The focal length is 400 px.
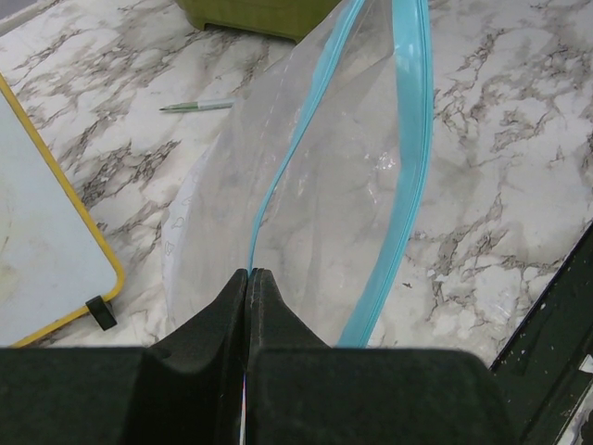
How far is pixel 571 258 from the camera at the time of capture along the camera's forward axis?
0.39 m

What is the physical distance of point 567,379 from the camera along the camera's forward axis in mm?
339

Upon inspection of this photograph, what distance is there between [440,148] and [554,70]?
19.1 cm

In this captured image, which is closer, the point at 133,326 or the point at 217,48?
the point at 133,326

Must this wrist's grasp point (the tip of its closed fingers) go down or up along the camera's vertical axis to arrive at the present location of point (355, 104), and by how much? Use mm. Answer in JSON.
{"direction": "up", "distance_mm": 70}

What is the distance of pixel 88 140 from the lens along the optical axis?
44.4cm

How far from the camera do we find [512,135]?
17.83 inches

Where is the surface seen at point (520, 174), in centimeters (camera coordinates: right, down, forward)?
(23.1, -4.9, 43.0)

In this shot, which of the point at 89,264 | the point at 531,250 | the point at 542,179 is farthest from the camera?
the point at 542,179

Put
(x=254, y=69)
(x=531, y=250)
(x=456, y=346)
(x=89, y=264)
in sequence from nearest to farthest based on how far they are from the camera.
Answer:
(x=89, y=264), (x=456, y=346), (x=531, y=250), (x=254, y=69)

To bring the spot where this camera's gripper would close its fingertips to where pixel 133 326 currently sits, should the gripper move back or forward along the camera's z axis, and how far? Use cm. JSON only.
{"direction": "forward", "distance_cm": 20.2}

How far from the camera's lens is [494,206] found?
41.3 cm

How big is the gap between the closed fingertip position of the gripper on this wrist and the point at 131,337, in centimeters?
25.0

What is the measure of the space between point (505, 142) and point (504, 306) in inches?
7.34

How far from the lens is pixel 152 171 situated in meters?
0.42

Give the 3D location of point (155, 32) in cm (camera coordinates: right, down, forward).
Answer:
(-19.0, -25.4, 52.7)

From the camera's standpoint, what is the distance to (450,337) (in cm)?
35.3

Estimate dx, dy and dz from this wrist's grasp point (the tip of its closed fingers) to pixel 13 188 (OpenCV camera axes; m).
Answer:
(-0.199, -0.046, 0.143)

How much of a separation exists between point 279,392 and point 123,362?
0.044 ft

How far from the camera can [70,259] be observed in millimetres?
316

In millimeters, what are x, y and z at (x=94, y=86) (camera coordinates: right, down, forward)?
(-251, -169, 482)

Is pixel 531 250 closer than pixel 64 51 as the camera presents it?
Yes

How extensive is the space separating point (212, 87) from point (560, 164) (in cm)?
39.4

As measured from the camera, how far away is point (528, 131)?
457 millimetres

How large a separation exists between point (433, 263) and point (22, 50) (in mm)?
577

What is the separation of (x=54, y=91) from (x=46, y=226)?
0.860 ft
